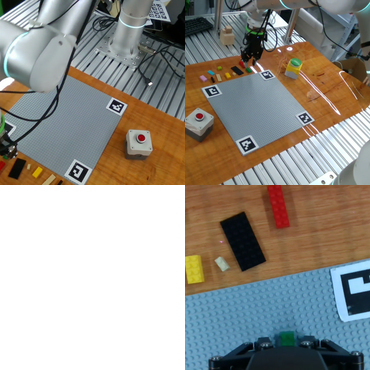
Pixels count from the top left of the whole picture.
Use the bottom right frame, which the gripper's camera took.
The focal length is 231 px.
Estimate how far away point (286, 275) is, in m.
0.279
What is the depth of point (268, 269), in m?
0.280
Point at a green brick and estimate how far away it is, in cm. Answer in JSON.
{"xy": [287, 338], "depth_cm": 27.1}
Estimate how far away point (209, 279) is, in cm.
28.3
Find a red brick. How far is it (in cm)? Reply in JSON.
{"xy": [277, 205], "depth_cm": 26.6}
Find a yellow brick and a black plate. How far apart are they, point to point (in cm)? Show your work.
Yellow brick: pixel (193, 269), depth: about 27.2 cm
Black plate: pixel (243, 240), depth: about 27.5 cm
Offset in the image plane: about 6.7 cm
Depth offset = 27.5 - 27.2 = 0.3 cm
Distance = sqrt(offset in the image plane^2 + depth offset^2) = sqrt(6.7^2 + 0.3^2) = 6.7 cm
